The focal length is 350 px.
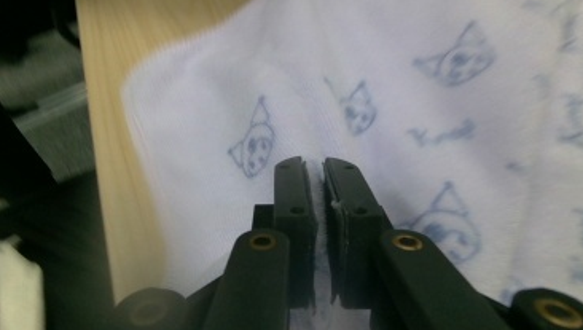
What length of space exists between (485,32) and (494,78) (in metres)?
0.031

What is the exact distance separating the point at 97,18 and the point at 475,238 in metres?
0.232

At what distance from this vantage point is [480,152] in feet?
0.388

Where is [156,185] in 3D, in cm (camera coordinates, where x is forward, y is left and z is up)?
(15.0, 5.9, -0.9)

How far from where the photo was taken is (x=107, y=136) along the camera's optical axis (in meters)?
0.168

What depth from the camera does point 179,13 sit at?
0.207 meters

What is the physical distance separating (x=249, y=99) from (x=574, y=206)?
0.401ft

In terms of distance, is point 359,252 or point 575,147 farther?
point 575,147

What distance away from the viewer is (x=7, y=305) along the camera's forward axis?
0.175 m

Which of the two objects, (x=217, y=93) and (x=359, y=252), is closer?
(x=359, y=252)

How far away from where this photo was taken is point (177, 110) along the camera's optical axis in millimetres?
165

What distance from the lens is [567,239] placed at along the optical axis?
99 mm

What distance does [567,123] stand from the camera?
0.117m

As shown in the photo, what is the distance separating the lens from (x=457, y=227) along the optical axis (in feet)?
0.335

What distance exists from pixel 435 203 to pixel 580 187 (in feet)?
0.136

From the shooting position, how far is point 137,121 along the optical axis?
0.533 feet

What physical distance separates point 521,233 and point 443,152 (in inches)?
1.32

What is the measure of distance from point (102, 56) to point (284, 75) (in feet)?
0.367

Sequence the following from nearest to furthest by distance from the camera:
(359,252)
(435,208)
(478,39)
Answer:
(359,252) < (435,208) < (478,39)

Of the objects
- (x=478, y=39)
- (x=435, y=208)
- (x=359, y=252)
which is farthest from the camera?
(x=478, y=39)

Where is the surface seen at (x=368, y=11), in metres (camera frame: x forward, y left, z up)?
(0.172, -0.038, 0.076)

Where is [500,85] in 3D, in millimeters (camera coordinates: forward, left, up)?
(129, -77, 29)

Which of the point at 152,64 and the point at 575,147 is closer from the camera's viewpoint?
the point at 575,147
